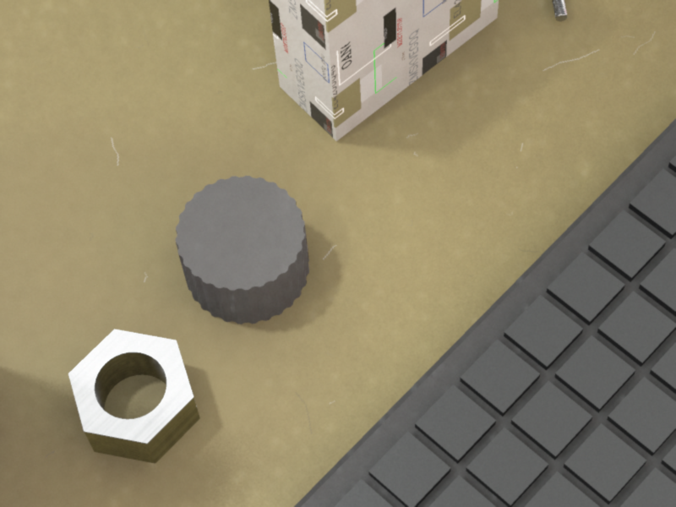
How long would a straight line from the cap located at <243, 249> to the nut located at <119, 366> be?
About 50 mm.
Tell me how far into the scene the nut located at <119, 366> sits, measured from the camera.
About 467 mm.
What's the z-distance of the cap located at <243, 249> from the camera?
About 467 mm.
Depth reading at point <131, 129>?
About 515 mm.
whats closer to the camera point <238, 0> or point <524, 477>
Point <524, 477>.
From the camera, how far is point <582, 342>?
About 460 mm.
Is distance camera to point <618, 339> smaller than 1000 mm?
Yes.
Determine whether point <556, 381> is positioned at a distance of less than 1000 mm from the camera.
Yes.
